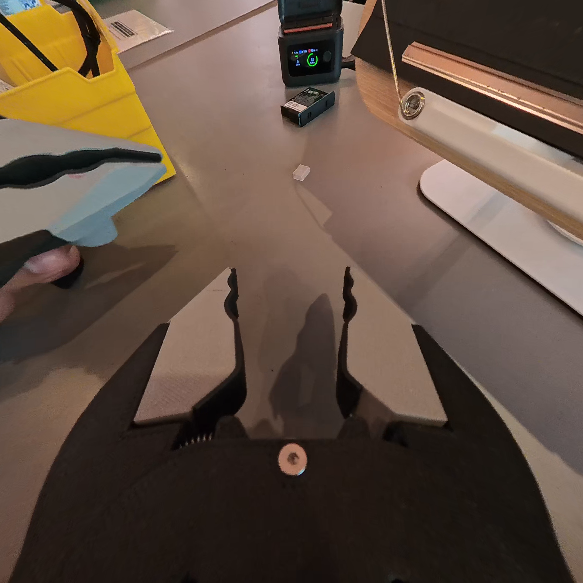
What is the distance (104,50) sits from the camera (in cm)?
27.1

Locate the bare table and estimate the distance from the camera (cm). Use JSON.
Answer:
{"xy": [252, 205], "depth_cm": 23.5}

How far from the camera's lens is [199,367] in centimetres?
7.4

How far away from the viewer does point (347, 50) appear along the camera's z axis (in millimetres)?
356

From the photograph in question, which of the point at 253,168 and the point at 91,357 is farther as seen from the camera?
the point at 253,168

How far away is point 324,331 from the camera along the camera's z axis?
0.560 feet

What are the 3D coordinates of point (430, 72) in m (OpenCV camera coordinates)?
(0.071, -0.112, 0.125)

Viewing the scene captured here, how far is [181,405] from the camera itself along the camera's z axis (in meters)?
0.064

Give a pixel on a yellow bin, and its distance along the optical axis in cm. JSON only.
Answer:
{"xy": [94, 104], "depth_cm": 18.6}

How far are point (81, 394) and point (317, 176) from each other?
26.3 cm

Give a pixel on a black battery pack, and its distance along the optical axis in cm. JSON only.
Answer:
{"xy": [307, 105], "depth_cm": 28.2}

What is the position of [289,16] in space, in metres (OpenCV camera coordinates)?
(-0.002, -0.341, 0.303)

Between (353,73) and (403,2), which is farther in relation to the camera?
(353,73)

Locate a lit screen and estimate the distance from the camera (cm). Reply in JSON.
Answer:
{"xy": [310, 56], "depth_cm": 29.4}

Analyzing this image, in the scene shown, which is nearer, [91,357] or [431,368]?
[431,368]

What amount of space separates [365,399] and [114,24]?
32.96 inches

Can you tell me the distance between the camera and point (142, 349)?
0.080 meters

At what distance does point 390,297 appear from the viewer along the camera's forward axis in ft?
0.580

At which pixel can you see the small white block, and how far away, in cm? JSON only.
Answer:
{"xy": [301, 172], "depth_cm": 24.0}

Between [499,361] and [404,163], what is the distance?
189 mm

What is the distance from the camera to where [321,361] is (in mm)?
162

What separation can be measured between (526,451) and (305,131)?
12.77 inches
